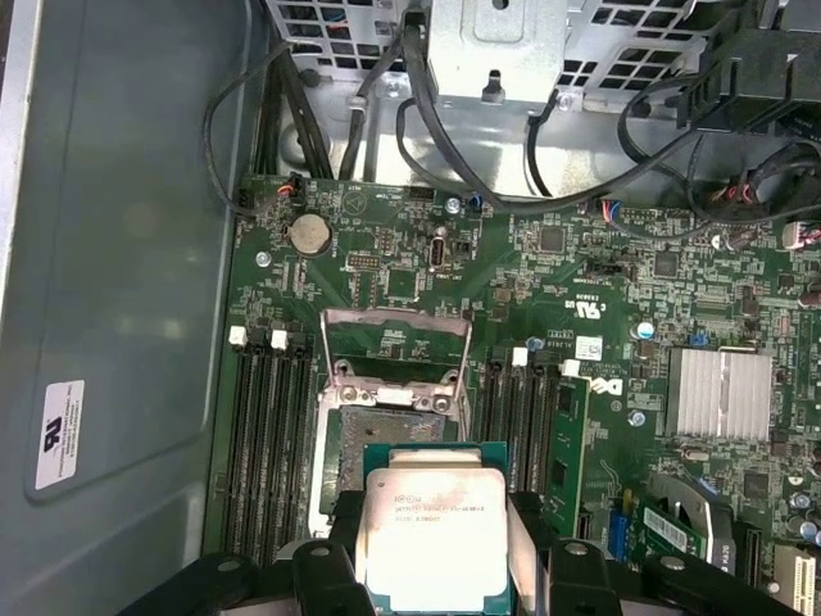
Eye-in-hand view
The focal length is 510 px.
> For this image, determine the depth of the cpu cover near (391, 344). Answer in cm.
25.8 centimeters
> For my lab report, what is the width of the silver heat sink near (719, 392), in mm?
46 millimeters
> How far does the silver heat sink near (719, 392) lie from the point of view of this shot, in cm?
24.1 centimeters
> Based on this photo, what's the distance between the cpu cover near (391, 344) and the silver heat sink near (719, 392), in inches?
6.3 inches
